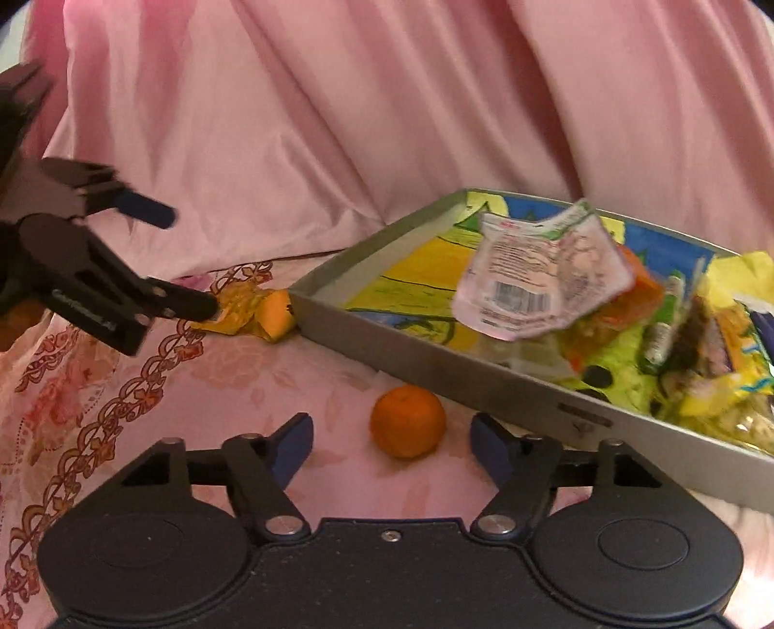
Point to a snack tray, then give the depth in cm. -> [489, 387], 15 cm
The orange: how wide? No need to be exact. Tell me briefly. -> The orange is approximately 3 cm in width.
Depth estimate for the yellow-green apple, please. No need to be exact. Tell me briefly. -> I'd need a view that shows the yellow-green apple, and this one doesn't.
